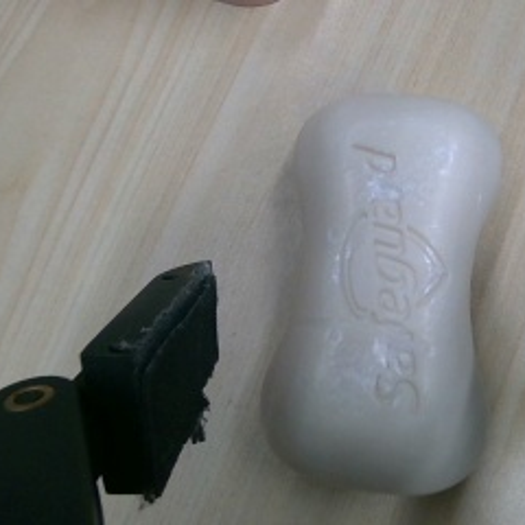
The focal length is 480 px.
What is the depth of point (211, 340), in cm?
9.4
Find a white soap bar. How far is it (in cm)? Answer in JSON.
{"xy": [370, 399], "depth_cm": 9.8}
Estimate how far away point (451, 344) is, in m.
0.102
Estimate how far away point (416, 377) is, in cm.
9.9
